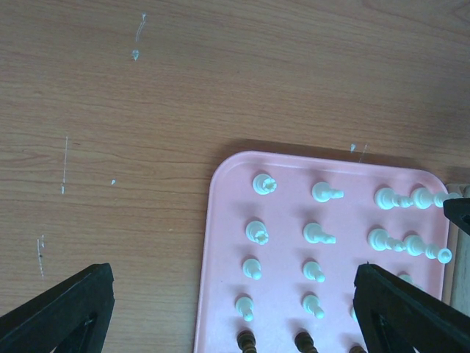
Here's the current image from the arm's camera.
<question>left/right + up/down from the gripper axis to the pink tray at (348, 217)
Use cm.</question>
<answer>right: 10.4 cm, then down: 7.1 cm</answer>
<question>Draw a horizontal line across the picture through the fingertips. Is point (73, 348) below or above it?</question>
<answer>below</answer>
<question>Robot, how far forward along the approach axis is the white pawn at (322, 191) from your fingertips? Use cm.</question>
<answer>15.0 cm</answer>
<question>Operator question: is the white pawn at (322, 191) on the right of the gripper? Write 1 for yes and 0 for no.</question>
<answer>1</answer>
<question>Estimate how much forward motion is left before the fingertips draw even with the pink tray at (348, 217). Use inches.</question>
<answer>5.9 in</answer>
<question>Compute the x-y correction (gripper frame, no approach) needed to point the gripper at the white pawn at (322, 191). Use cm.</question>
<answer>right: 7.6 cm, then down: 4.4 cm</answer>
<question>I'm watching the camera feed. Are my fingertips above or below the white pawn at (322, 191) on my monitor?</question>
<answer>below</answer>
